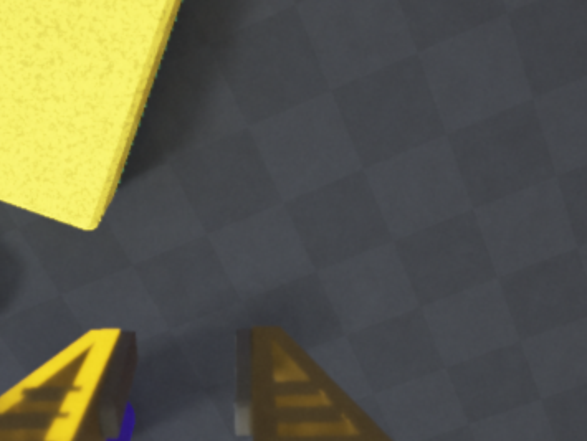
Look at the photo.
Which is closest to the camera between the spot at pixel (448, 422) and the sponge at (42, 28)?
The sponge at (42, 28).
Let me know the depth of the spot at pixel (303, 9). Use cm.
20.1 centimetres.
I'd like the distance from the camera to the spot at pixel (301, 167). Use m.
0.222 metres.
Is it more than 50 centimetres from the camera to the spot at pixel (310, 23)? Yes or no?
No.
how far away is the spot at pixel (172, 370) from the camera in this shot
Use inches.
10.0 inches.
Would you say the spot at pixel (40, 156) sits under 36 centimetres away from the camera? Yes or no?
Yes.
